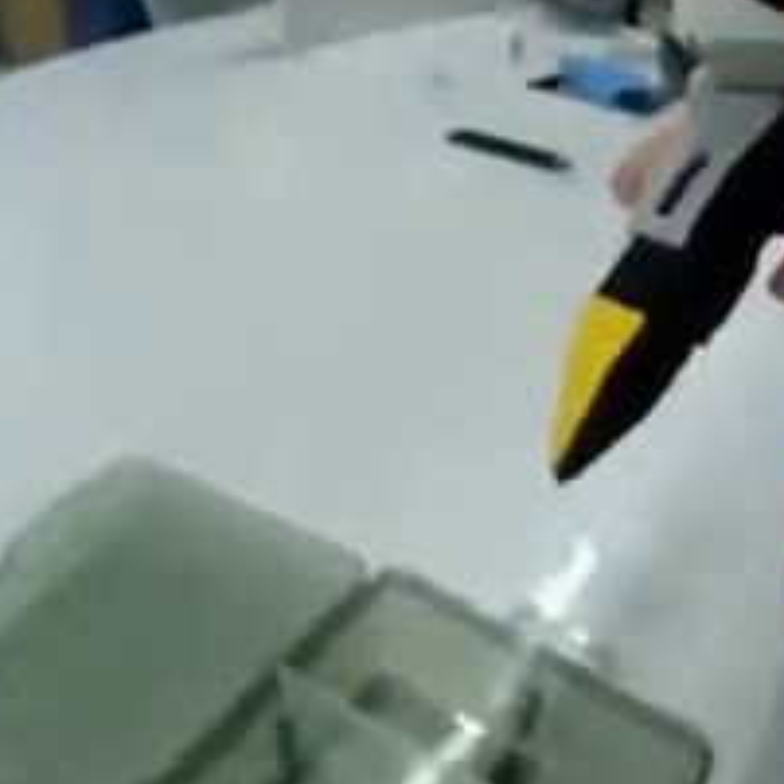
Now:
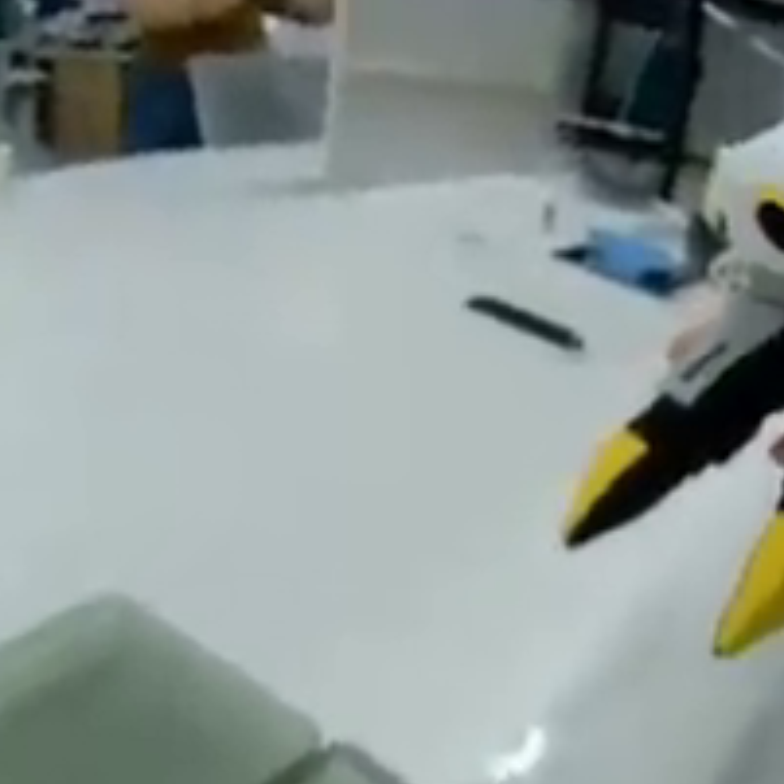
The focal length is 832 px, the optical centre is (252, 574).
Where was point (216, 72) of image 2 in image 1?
out of view
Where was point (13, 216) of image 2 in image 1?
out of view
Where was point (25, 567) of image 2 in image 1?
[38, 453]
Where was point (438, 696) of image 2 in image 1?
[478, 519]
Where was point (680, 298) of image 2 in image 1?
[659, 115]
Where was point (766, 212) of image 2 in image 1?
moved
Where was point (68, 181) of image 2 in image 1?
[20, 83]
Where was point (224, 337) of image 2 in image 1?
[204, 202]
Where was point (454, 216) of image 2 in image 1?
[419, 59]
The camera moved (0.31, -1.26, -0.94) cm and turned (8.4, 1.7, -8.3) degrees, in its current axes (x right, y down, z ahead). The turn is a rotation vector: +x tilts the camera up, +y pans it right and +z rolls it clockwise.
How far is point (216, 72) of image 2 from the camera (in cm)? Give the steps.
Same point in image 1: out of view, so can't triangulate
Depth ≈ 129.2 cm
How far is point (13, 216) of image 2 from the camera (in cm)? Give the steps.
Same point in image 1: out of view, so can't triangulate
Depth ≈ 89.0 cm
